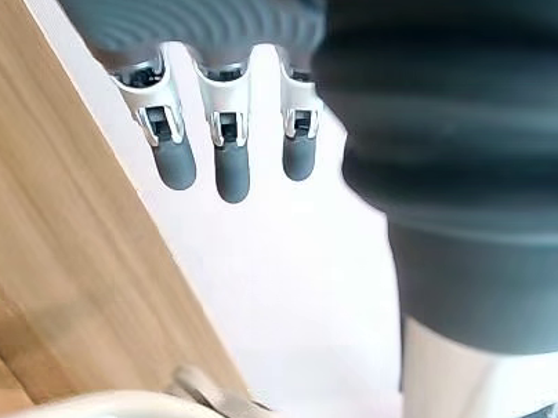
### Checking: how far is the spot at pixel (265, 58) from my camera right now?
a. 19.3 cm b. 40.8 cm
a.

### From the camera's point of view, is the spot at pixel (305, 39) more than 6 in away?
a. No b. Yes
a.

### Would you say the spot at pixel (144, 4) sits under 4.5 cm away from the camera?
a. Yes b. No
b.

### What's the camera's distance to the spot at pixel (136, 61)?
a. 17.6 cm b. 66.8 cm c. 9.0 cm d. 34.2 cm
c.

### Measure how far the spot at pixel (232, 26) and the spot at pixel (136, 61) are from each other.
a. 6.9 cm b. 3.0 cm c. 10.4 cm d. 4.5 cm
b.

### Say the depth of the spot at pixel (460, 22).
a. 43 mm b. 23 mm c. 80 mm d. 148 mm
a.

